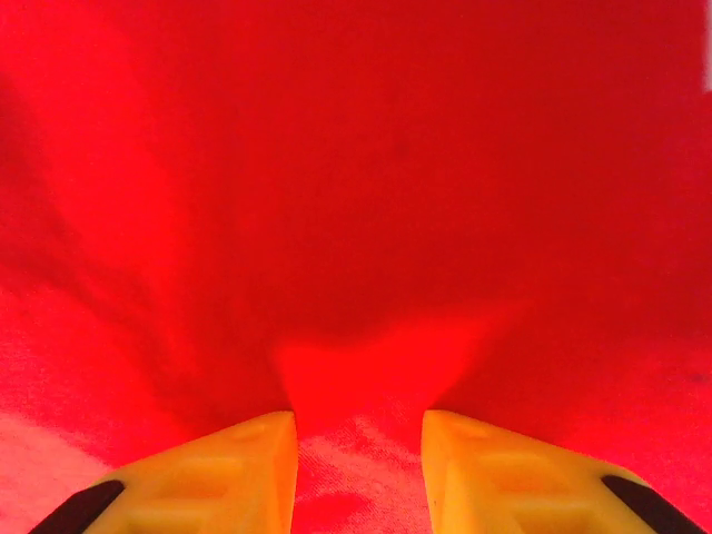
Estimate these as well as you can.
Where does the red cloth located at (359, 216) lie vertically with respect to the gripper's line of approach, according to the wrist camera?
Shift 4.8 cm up to line up.
